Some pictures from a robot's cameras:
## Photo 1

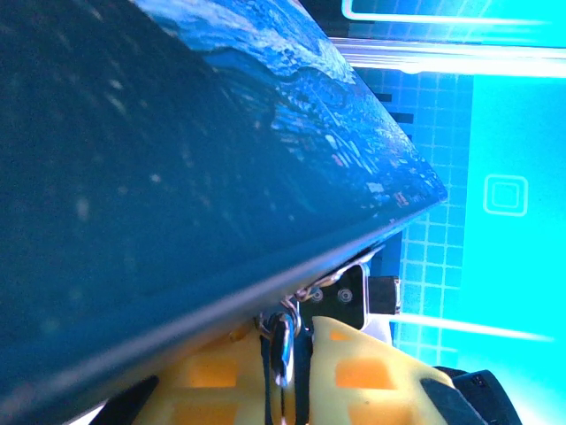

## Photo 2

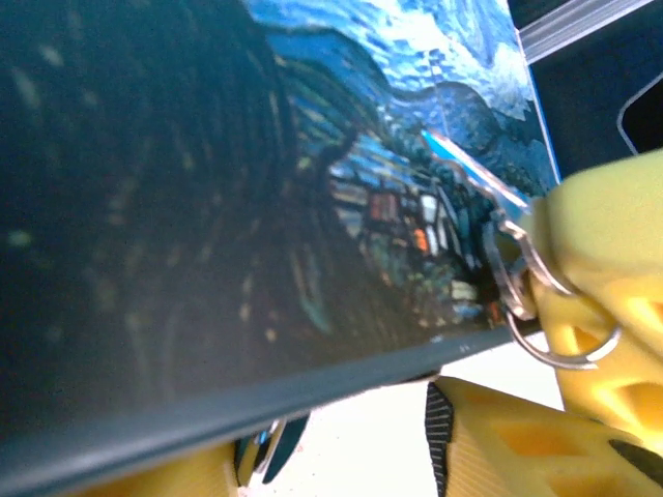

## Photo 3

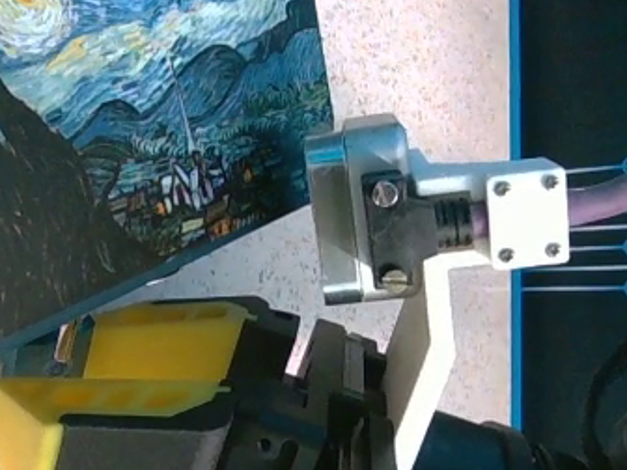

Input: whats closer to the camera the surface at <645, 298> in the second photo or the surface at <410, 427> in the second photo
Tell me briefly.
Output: The surface at <645, 298> in the second photo is closest.
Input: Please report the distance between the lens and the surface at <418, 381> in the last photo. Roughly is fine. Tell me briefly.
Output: 17 centimetres, roughly.
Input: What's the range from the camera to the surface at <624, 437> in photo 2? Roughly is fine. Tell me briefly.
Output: Depth: 6 centimetres.
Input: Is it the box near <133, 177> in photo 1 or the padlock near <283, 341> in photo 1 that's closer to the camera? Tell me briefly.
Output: the box
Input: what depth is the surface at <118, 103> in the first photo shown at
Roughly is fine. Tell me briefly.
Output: Maybe 6 centimetres.
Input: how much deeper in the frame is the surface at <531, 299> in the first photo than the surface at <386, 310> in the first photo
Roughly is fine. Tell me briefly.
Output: Depth difference is 39 centimetres.
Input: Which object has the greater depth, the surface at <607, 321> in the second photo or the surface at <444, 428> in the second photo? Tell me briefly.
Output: The farther one is the surface at <444, 428> in the second photo.
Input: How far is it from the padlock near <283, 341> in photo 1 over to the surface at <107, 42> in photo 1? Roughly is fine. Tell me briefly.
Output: roughly 7 centimetres
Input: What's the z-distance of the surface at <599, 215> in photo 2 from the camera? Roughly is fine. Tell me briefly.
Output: The depth is 5 centimetres.
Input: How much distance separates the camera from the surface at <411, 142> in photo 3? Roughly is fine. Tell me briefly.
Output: It's roughly 48 centimetres from the lens.
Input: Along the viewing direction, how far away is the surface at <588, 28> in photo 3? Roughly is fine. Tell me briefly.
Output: I'd say 73 centimetres.
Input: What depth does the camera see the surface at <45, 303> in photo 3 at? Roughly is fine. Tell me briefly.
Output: Looks like 13 centimetres.
